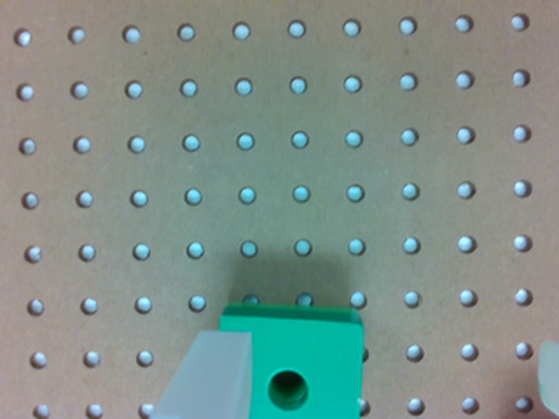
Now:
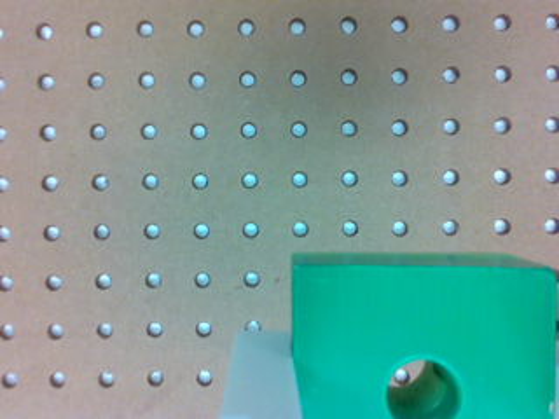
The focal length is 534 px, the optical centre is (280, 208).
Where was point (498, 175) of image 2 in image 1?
[463, 243]
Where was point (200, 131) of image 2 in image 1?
[140, 198]
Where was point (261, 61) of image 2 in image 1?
[205, 124]
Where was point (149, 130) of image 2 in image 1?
[86, 198]
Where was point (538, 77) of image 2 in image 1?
[505, 138]
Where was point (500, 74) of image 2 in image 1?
[463, 134]
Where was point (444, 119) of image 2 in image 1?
[403, 184]
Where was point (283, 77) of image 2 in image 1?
[230, 141]
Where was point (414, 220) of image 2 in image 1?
[373, 293]
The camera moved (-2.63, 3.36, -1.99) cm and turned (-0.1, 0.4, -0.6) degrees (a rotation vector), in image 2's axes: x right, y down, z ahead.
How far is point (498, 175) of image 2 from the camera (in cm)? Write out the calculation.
Match in image 1: (463, 243)
Lens distortion: small
Without the rotation = (463, 243) rotated by (0.1, -0.4, 0.6) degrees = (458, 244)
Disparity in y = 244 − 175 = 69 px
Pixels from centre = 244 − 208 = 36 px
Depth = (focal length × move down − pixels from centre × move ahead) ÷ disparity = (534 × 3.36 − 36 × (-1.99)) ÷ 69 = (1794.24 − (-71.64)) ÷ 69 = 1865.88 ÷ 69 = 27.0 cm
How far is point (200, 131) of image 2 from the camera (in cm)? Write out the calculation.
Match in image 1: (140, 198)
Lens distortion: small
Without the rotation = (140, 198) rotated by (0.1, -0.4, 0.6) degrees = (136, 196)
Disparity in y = 196 − 131 = 65 px
Pixels from centre = 196 − 208 = -12 px
Depth = (focal length × move down − pixels from centre × move ahead) ÷ disparity = (534 × 3.36 − (-12) × (-1.99)) ÷ 65 = (1794.24 − 23.88) ÷ 65 = 1770.36 ÷ 65 = 27.2 cm
